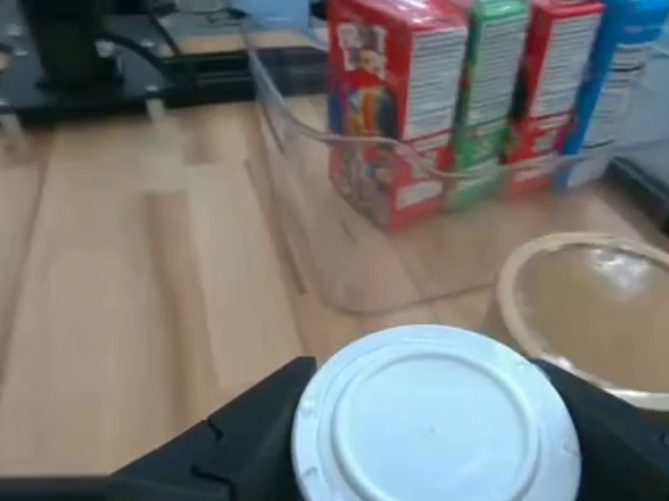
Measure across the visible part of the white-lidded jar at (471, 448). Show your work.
Actual span ≈ 4.5 cm
Edge pixels: (291, 448), (579, 448)
Apparent span = 579 − 291 = 288 px
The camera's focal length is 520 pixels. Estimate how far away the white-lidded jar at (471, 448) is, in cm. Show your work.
Distance = focal length × actual span ÷ apparent span = 520 × 4.5 ÷ 288 = 8.1 cm
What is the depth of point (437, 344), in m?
0.09
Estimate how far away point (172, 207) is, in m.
0.34
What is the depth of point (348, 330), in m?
0.27
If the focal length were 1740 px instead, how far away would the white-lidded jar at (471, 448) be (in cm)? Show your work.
Distance = focal length × actual span ÷ apparent span = 1740 × 4.5 ÷ 288 = 27.2 cm
